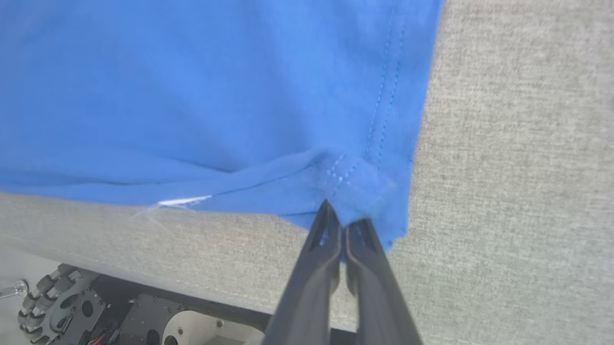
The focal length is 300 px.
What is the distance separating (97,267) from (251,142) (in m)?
0.143

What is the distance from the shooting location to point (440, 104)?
0.107 meters

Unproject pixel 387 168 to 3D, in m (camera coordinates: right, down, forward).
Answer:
(0.031, -0.002, 0.113)

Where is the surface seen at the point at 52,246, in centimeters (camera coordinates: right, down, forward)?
(-16.7, 4.8, 20.3)

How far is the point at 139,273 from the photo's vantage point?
18.0cm

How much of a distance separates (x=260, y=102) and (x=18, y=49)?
15.4cm

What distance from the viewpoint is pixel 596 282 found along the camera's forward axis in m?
0.095

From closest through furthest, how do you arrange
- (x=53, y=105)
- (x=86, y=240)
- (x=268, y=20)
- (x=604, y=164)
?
(x=604, y=164) → (x=268, y=20) → (x=53, y=105) → (x=86, y=240)

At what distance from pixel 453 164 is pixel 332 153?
45 millimetres

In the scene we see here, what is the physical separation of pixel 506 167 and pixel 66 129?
0.681 feet

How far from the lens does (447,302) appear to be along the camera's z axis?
115mm

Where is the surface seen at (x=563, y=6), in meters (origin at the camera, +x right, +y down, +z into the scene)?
(0.087, -0.056, 0.092)

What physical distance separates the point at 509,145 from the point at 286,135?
3.28 inches

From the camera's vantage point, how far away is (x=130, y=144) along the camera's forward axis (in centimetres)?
15.0

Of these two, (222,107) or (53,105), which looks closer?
(222,107)

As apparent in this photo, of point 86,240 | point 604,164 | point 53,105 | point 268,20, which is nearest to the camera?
point 604,164

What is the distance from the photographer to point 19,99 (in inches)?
6.85

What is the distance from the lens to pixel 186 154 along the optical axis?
0.463ft

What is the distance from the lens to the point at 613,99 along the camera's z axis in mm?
89

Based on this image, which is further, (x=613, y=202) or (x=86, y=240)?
(x=86, y=240)

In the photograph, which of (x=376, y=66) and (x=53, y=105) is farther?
(x=53, y=105)

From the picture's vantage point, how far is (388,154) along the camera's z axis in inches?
4.42
